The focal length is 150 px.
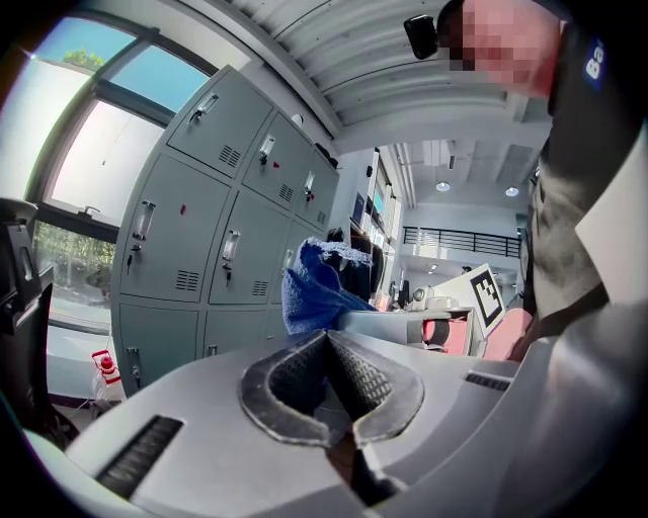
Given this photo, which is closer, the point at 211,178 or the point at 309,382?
the point at 309,382

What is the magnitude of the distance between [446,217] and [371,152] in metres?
4.34

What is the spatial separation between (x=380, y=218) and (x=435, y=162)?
9.493ft

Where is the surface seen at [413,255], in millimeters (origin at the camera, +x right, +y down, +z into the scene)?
(3314, -141, 5179)

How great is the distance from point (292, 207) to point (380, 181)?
4436mm

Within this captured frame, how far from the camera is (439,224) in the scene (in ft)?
15.89

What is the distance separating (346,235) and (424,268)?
200.70 inches

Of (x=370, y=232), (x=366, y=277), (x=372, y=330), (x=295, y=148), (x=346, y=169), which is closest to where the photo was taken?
(x=372, y=330)

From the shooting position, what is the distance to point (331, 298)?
12.9 cm

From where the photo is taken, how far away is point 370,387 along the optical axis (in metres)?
0.06

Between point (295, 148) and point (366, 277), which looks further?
point (366, 277)

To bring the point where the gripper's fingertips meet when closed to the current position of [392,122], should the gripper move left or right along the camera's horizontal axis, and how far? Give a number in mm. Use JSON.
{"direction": "right", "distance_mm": 696}

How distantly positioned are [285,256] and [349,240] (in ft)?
2.98

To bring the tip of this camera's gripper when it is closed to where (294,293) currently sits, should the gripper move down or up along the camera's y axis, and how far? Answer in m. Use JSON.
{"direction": "up", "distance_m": 0.026}

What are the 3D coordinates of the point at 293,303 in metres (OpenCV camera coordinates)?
(-0.024, 0.035, 0.117)

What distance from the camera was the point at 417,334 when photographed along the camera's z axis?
0.11 m

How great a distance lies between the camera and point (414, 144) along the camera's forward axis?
351.6 centimetres

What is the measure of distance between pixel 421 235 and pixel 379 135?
4.96 metres

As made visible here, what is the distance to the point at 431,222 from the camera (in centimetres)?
500.1

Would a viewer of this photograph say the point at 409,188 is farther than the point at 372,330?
Yes

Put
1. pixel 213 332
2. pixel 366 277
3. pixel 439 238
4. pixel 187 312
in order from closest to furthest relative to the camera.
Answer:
pixel 187 312, pixel 213 332, pixel 366 277, pixel 439 238

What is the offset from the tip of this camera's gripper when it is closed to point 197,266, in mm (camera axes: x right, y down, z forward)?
(-415, -30, 302)

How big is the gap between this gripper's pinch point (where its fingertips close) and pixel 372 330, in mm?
39

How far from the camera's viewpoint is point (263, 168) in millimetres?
548

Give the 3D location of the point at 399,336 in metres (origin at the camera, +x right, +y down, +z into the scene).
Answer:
(0.066, 0.067, 0.117)

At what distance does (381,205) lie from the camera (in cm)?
429.8

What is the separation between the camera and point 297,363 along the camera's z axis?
0.250 feet
